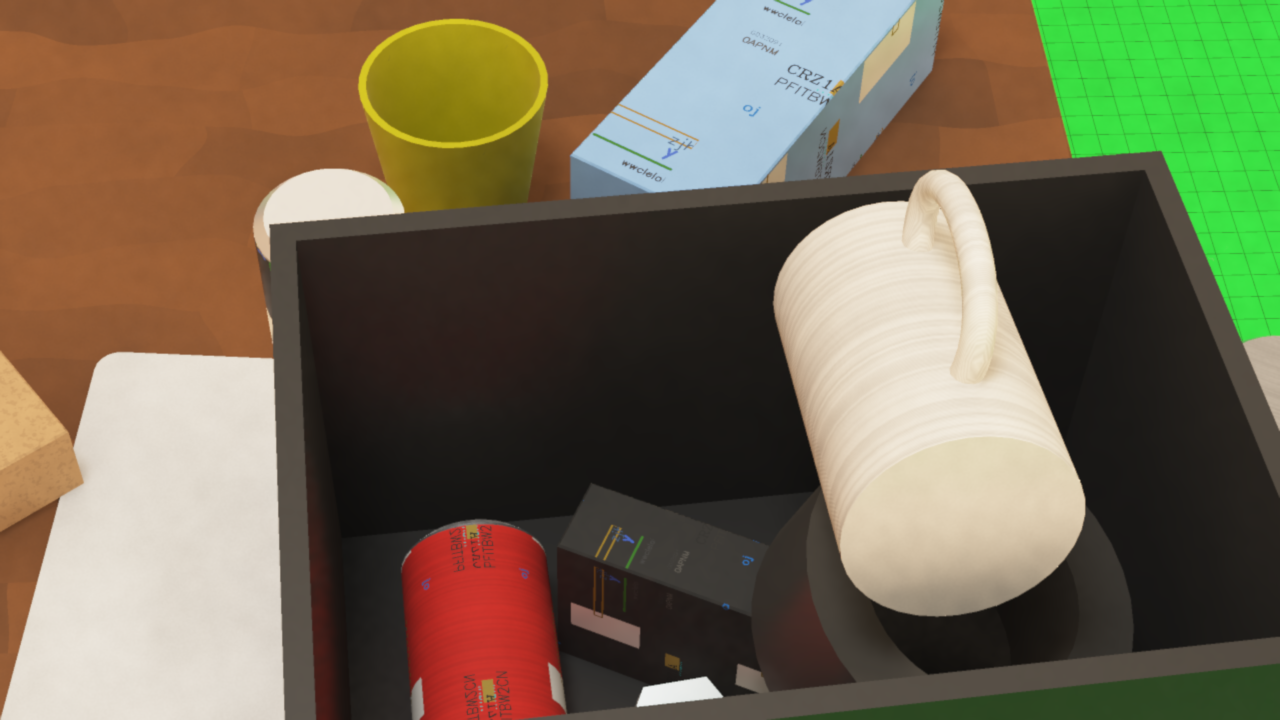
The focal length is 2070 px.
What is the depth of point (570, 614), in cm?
74.2
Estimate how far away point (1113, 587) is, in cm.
68.2
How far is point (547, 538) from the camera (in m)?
0.798
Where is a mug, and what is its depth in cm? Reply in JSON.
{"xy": [924, 407], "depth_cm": 58.7}
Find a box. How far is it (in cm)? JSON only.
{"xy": [658, 594], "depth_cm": 70.9}
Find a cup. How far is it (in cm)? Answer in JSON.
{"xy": [455, 104], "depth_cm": 89.7}
